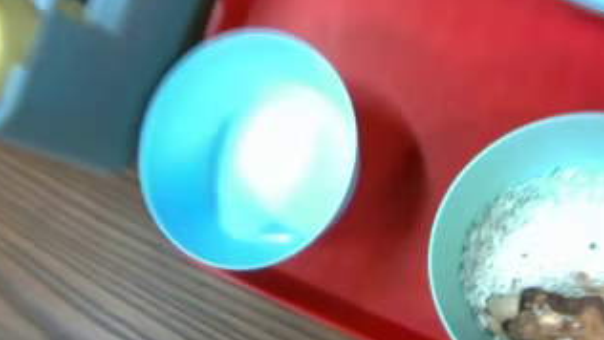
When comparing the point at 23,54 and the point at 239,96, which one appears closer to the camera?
the point at 23,54

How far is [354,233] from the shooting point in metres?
0.330

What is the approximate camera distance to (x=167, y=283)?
0.369 m

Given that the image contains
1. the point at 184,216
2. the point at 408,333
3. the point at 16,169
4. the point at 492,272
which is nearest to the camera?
the point at 492,272

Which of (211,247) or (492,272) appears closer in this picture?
(492,272)

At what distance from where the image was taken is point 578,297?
267 mm

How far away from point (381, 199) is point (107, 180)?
180mm

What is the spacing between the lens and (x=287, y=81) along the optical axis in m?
0.341

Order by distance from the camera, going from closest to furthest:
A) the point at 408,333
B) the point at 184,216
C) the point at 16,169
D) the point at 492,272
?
the point at 492,272, the point at 408,333, the point at 184,216, the point at 16,169

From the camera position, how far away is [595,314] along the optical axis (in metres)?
0.259

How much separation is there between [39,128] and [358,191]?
0.171m

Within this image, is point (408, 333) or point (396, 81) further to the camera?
point (396, 81)

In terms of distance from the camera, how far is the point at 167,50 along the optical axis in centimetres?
37.5

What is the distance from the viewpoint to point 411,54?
1.098ft

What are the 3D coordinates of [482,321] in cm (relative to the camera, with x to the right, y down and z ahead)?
(8.1, 6.9, 27.8)

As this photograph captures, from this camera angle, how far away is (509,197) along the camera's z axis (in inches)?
11.63

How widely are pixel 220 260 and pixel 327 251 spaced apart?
0.060m

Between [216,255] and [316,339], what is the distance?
0.237 feet

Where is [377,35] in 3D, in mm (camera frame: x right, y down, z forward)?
(40, -72, 343)

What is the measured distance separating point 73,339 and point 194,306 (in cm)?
9.4

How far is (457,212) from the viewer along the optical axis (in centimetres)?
28.2

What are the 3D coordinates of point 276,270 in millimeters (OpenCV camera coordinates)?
(-14, 56, 342)

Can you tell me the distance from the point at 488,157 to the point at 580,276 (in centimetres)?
6.8
